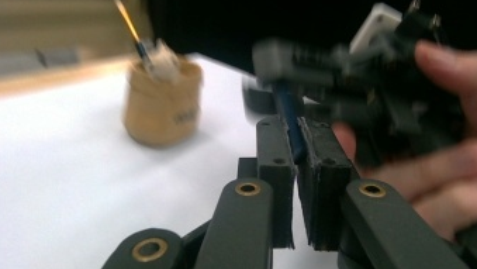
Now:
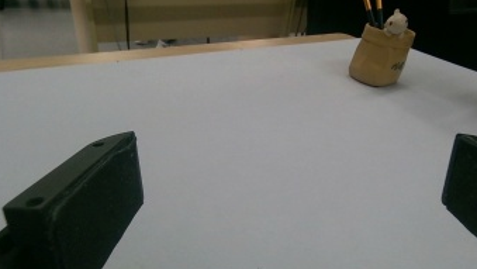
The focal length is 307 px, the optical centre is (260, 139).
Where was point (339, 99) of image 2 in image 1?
[87, 189]
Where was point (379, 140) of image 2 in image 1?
out of view
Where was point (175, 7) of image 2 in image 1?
out of view
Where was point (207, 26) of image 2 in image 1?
[21, 39]
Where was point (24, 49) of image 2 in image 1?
out of view
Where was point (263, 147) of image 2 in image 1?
out of view
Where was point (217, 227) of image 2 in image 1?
out of view
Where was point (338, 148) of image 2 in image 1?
out of view
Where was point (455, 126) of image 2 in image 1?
hidden
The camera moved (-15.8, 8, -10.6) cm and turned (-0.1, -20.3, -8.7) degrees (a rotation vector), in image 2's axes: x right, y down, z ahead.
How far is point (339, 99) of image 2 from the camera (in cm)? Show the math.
In image 1: (87, 189)
Lens distortion: small
Corrected for the turn = (87, 189) rotated by (0.1, 20.3, 8.7) degrees = (206, 167)
Parallax in x = 206 − 339 = -133 px
Pixels from centre = 206 − 260 = -54 px
Depth = (focal length × move right − pixels from centre × move ahead) ÷ parallax = (307 × (-15.8) − (-54) × (-10.6)) ÷ (-133) = (-4850.6 − 572.4) ÷ (-133) = -5423 ÷ (-133) = 40.8 cm
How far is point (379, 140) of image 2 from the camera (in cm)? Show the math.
In image 1: out of view, so can't triangulate
Depth ≈ 32.5 cm
